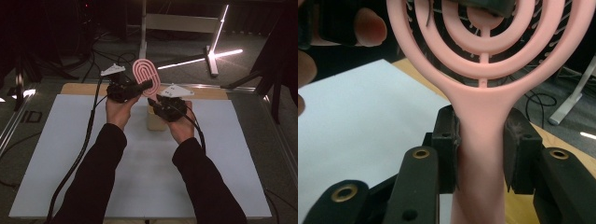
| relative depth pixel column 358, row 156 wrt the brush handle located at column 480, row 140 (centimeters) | 23.0 |
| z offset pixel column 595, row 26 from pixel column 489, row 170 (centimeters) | 130.2 |
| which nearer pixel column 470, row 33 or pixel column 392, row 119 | pixel column 470, row 33 |
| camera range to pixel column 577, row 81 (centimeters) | 173.8 |
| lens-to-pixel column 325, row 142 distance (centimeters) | 32.3 |
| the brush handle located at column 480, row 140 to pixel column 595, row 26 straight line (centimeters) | 178.5 |
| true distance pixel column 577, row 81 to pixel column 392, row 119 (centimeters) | 188.7 |
